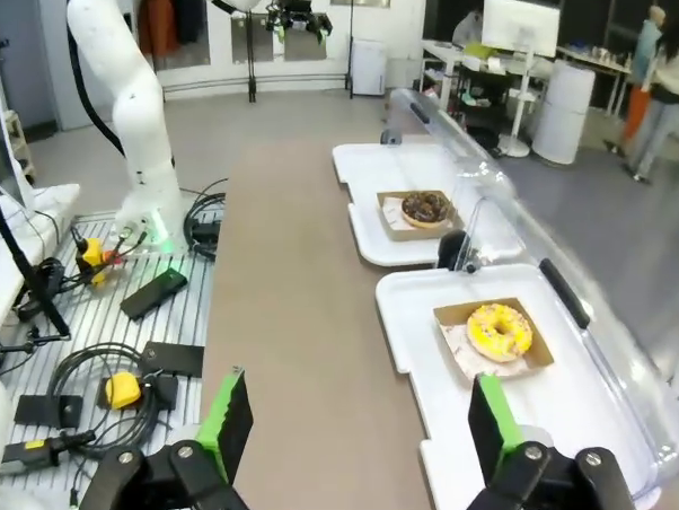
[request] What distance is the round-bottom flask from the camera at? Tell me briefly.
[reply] I can't spot any round-bottom flask.
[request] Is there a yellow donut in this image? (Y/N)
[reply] Y
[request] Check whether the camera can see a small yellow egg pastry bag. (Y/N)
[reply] N
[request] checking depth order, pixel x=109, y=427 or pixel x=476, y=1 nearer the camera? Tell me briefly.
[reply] pixel x=109, y=427
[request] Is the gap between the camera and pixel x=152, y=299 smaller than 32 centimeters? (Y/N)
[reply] N
